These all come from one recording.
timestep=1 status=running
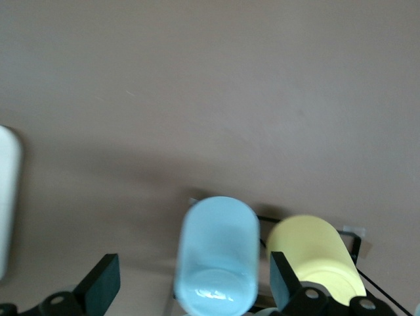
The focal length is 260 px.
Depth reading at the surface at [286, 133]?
That's 332mm.

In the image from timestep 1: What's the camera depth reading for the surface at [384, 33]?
It's roughly 321mm from the lens.

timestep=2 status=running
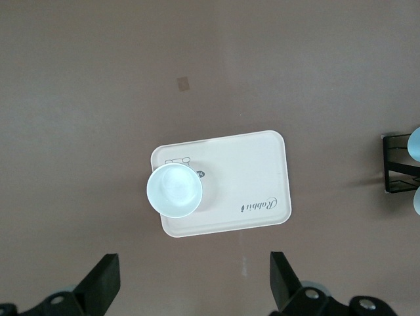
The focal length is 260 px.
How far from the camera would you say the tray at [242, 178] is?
About 588mm from the camera.

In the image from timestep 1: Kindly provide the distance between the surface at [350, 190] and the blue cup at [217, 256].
Estimated: 234mm.

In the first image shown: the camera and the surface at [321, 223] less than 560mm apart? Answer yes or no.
yes

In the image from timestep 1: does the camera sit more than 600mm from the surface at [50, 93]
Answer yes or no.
no

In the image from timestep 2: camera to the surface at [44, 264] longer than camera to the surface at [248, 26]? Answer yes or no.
yes

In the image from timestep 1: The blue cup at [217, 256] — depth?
I'd estimate 196mm.

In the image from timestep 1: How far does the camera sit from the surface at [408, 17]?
Maybe 320mm.

